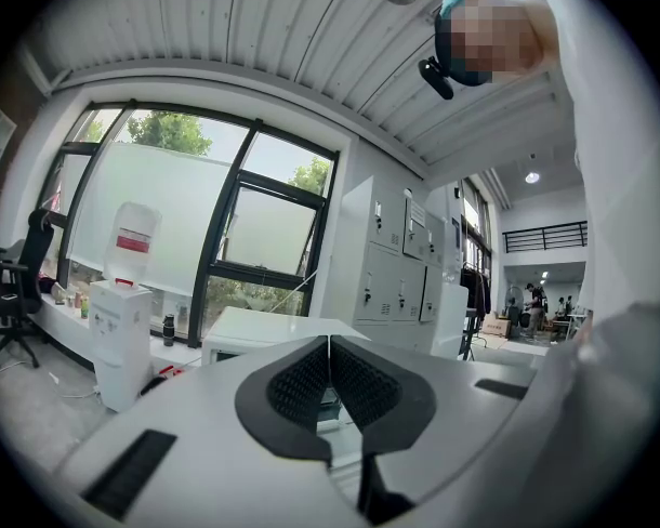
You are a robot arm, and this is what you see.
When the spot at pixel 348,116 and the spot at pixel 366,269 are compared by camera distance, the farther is the spot at pixel 348,116.
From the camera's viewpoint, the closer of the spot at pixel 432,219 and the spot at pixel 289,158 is the spot at pixel 432,219.
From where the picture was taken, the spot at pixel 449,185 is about 2.37 m away.
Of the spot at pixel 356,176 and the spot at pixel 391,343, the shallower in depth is the spot at pixel 391,343.
